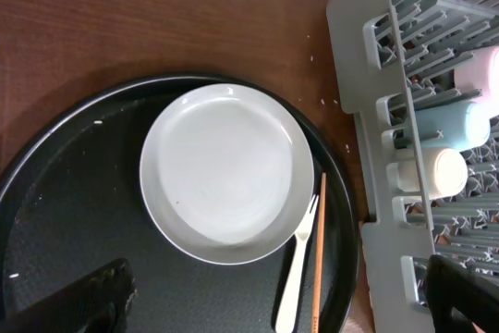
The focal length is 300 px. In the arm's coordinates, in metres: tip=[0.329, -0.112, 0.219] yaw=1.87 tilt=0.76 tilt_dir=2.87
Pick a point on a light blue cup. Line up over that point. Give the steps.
Light blue cup: at (460, 119)
Spot straight below the gripper: (177, 233)
Offset right in the image ≈ 0.311 m
Offset up in the image ≈ 0.136 m
Image right, in the arm's axes = (cos(yaw), sin(yaw)) = (cos(1.87), sin(1.87)) = (-0.295, 0.956)
Image up, in the arm's axes = (-sin(yaw), cos(yaw)) = (-0.956, -0.295)
Move = offset right * image right + offset up * image up = 0.311 * (-0.295, 0.956) + 0.136 * (-0.956, -0.295) = (-0.222, 0.257) m
New position = tip + move = (0.329, -0.112) + (-0.222, 0.257) = (0.107, 0.145) m
Length of the move = sqrt((-0.222)^2 + 0.257^2) = 0.340 m
Lined up to begin with (within 0.02 m)? 0.340 >= 0.02, so no
